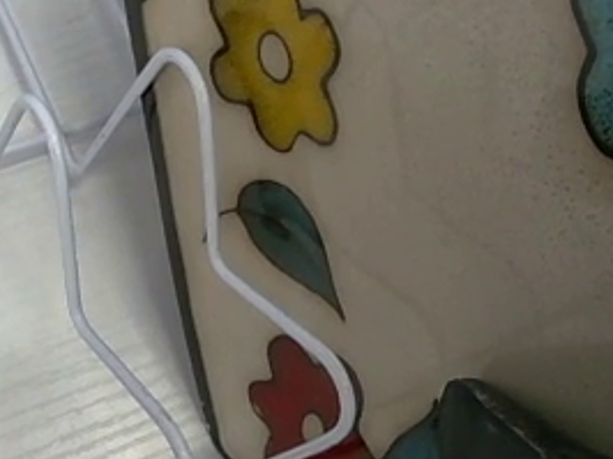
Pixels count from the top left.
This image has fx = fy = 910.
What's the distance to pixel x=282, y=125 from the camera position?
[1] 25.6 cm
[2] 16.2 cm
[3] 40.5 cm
[2] 16.2 cm

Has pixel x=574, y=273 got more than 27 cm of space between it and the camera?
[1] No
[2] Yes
[1] No

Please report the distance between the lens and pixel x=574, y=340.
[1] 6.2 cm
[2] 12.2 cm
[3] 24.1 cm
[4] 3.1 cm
[2] 12.2 cm

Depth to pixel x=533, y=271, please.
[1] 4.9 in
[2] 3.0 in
[1] 4.9 in

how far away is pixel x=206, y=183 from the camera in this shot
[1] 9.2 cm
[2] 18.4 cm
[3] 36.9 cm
[2] 18.4 cm

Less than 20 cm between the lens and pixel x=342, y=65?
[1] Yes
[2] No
[1] Yes

